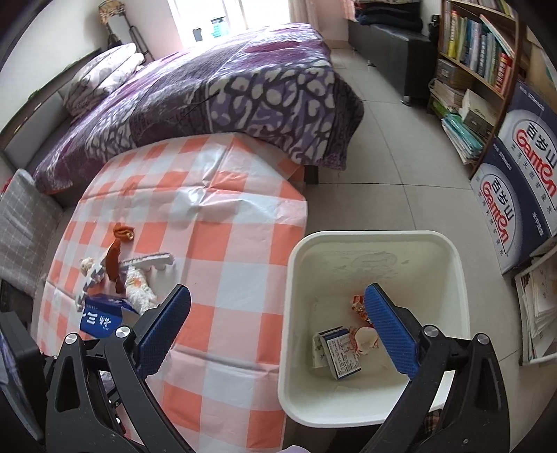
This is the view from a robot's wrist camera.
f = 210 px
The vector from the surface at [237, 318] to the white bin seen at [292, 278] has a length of 3.0 inches.
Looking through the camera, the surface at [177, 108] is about 16.2 inches away.
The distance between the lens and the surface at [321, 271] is 12.8 inches.
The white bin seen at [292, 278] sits 9.0 inches from the camera.
